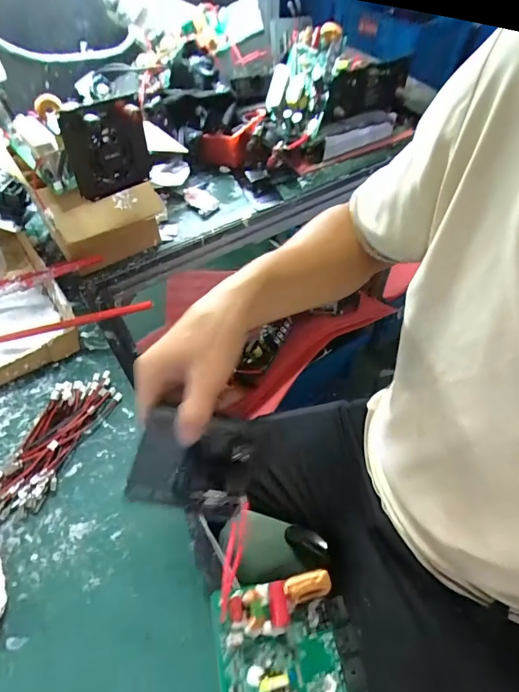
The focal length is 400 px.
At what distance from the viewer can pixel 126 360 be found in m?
0.728

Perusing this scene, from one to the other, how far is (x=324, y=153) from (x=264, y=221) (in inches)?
6.77

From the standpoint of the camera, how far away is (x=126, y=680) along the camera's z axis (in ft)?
1.050

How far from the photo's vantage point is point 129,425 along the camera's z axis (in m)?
0.450

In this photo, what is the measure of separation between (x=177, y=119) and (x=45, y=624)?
2.595 ft

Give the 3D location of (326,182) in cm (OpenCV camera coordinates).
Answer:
(12.0, -29.4, 71.3)

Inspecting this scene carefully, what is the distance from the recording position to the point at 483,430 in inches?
12.56

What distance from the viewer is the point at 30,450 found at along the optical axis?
1.342ft

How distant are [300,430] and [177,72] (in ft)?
2.293

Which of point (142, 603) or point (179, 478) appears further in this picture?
point (142, 603)

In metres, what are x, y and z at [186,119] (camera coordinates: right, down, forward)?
(-0.138, -0.426, 0.749)

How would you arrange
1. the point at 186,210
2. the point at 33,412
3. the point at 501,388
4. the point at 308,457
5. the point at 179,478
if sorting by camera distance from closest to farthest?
the point at 501,388 → the point at 179,478 → the point at 33,412 → the point at 308,457 → the point at 186,210

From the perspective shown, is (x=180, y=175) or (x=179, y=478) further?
(x=180, y=175)

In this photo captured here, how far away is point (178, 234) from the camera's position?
0.653 metres

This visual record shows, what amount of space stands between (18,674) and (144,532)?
13.3 centimetres

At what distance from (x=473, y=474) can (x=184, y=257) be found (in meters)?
0.512

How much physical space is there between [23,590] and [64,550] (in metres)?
0.042

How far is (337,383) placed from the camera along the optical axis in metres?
1.345

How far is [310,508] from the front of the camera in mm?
577

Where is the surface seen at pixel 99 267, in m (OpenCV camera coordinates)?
(-0.240, -0.118, 0.598)

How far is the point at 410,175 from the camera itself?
31.4 cm

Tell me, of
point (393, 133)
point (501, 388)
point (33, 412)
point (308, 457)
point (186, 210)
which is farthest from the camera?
point (393, 133)

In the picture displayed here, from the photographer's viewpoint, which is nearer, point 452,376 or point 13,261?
point 452,376
